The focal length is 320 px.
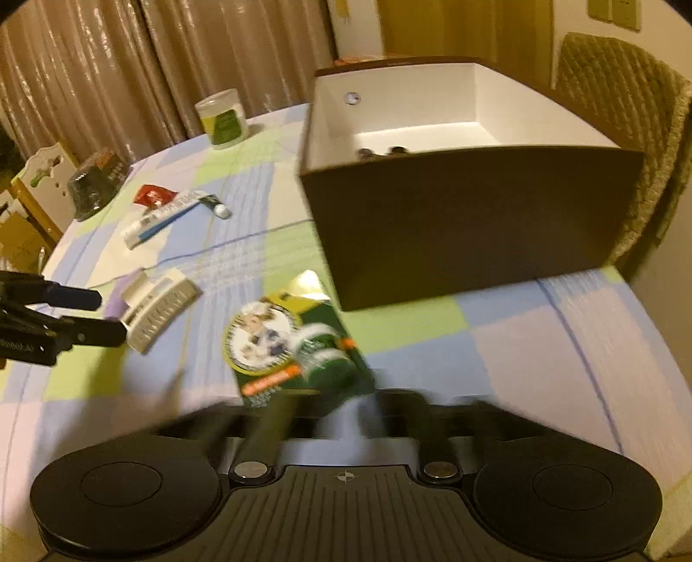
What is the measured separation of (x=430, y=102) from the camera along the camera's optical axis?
40.8 centimetres

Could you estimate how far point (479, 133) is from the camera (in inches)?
15.80

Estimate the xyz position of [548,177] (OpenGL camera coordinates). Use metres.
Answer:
(0.121, 0.073, -0.155)

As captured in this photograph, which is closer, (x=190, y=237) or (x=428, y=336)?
(x=428, y=336)

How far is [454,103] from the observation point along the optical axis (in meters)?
0.406

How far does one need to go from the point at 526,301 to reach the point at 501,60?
0.767m

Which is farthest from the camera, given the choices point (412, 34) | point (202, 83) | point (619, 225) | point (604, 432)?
point (202, 83)

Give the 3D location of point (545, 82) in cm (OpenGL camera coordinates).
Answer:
(56.8, 61.8, -63.0)

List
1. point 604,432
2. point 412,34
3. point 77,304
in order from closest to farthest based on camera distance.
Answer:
point 604,432 → point 77,304 → point 412,34

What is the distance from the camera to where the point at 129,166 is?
592 mm

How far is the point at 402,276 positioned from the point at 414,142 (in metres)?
0.283

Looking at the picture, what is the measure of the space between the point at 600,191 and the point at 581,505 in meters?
0.212

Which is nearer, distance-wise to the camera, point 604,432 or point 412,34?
point 604,432

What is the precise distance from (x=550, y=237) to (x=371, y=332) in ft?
0.481

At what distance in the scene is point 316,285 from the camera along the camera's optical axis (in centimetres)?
26.2

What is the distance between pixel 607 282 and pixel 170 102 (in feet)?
5.554

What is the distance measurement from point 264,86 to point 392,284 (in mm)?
1488

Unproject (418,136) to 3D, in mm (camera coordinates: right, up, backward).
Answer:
(105, 234, -415)

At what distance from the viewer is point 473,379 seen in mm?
190

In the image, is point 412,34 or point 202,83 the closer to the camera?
point 412,34

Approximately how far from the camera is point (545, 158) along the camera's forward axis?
146mm

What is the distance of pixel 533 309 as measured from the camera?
21.1 centimetres

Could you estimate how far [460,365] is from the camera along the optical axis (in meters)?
0.198
